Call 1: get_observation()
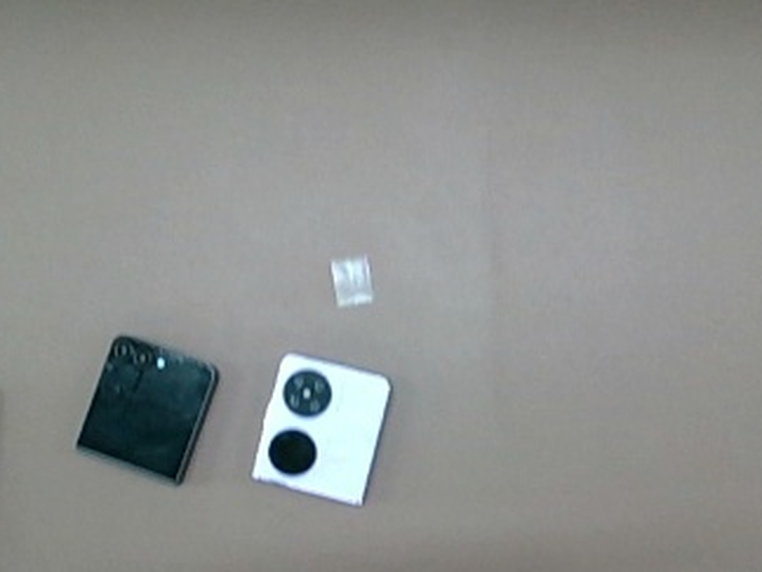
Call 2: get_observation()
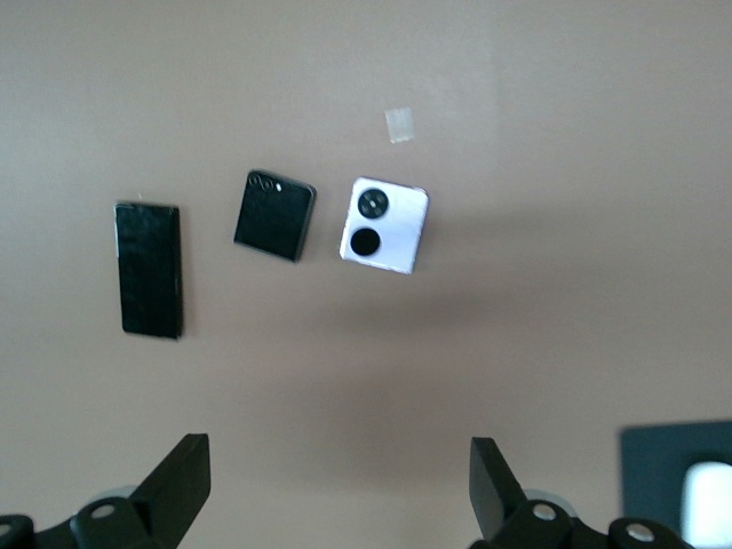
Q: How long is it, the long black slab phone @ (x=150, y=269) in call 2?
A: That's around 157 millimeters.
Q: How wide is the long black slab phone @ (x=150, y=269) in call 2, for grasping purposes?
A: Probably around 73 millimeters.
